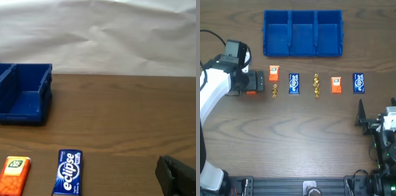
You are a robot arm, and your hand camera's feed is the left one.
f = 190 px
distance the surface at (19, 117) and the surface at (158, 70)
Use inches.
Around 18.3 in.

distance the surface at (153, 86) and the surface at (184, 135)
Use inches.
Around 8.6 in.

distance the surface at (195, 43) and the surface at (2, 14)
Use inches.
Around 22.7 in.

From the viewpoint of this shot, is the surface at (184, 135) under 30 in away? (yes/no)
yes

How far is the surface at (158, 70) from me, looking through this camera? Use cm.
63.0 cm.

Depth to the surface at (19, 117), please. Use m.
Its depth is about 0.349 m.

